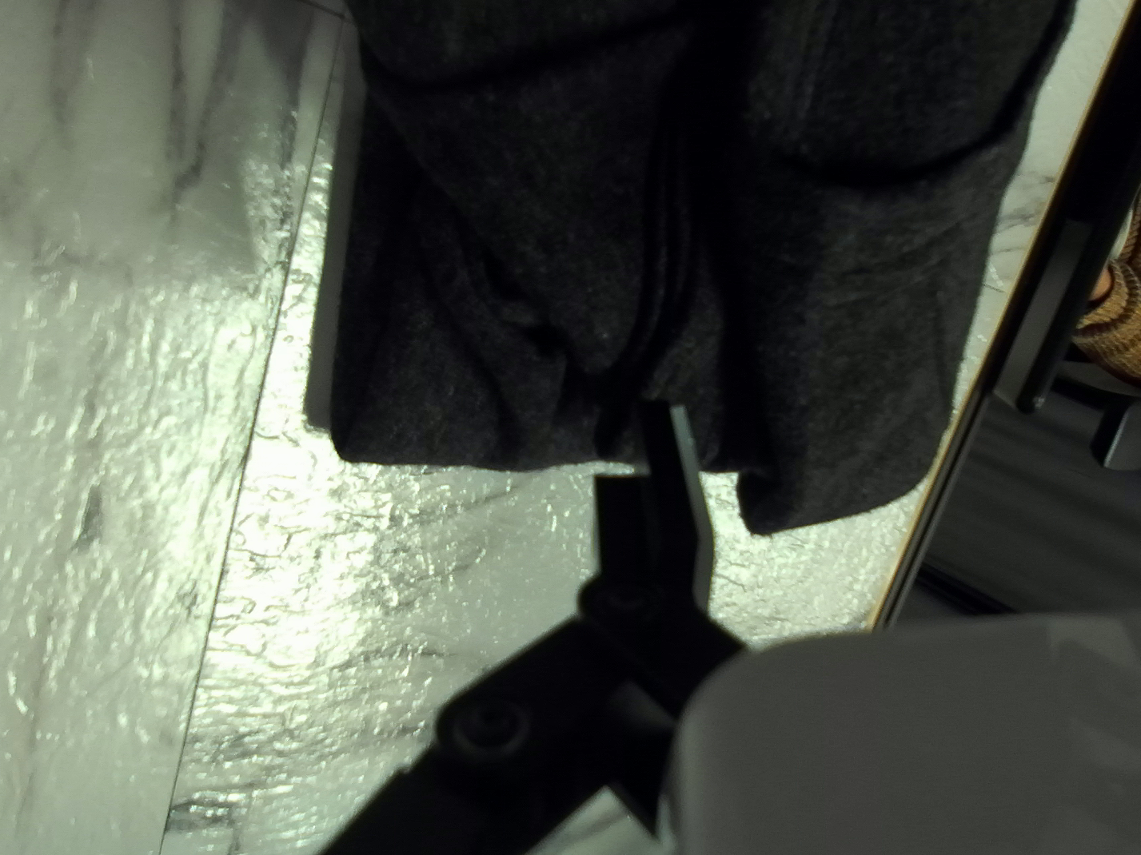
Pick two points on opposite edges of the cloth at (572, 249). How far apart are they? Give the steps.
Real size: about 14.9 cm
Edges: (349, 242), (984, 264)
Apparent size = sqrt((984 - 349)^2 + (264 - 242)^2) = 635 px
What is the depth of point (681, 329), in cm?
17.9
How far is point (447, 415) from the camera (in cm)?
19.3
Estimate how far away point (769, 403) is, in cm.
18.8
